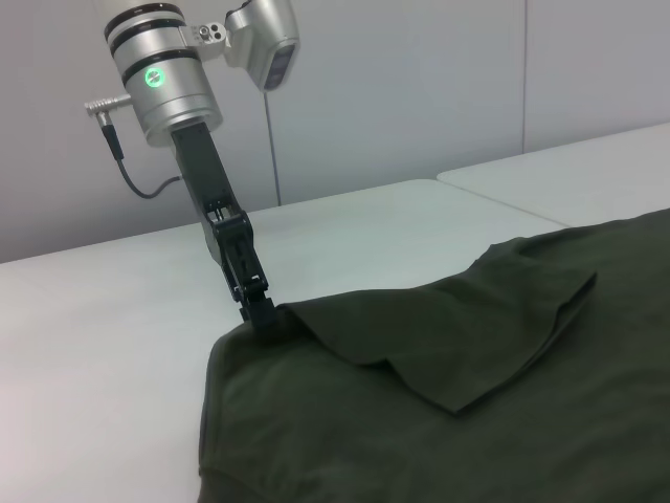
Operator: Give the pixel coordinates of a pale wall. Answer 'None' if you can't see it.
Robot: 398,85
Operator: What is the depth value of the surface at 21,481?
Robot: about 349 millimeters
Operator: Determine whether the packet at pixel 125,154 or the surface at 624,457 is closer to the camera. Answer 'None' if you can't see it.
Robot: None
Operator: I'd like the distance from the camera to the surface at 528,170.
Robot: about 872 millimeters
